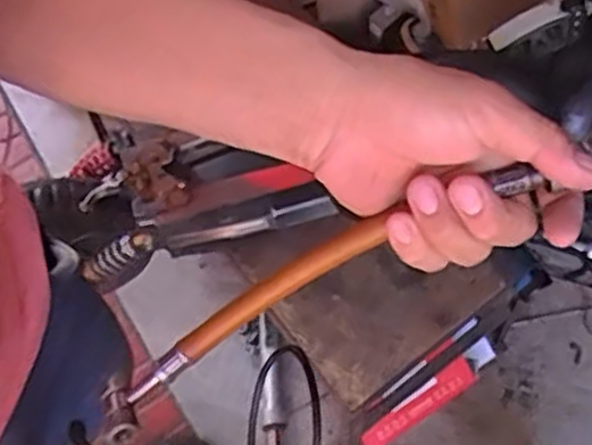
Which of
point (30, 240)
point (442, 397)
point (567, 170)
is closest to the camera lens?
point (567, 170)

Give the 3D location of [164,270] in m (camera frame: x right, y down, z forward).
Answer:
(-0.230, 0.084, 1.470)

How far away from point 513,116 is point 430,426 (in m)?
1.11

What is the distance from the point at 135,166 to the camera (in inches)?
43.05

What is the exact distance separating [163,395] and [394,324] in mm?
504

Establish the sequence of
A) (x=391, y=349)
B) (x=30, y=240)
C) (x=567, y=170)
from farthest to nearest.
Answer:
(x=391, y=349), (x=30, y=240), (x=567, y=170)

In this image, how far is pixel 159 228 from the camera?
107.4 cm

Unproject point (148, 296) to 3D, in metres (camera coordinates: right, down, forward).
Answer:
(-0.250, 0.126, 1.428)

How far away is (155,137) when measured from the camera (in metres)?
1.08

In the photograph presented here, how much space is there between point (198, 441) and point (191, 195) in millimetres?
503

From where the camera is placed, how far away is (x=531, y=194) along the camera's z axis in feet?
1.29

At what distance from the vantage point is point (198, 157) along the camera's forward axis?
1.07 metres

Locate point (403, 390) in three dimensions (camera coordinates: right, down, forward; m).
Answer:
(0.171, 0.265, 1.248)

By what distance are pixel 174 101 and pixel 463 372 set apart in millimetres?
1040

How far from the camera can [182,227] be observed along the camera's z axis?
107.0 centimetres

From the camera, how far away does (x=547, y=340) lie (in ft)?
4.70

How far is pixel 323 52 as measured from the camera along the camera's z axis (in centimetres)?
37.3

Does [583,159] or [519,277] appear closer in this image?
[583,159]

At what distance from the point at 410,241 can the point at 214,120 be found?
116 mm

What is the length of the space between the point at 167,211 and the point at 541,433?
2.507 ft

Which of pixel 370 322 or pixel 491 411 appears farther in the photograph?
pixel 491 411

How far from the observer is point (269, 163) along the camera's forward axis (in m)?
1.05
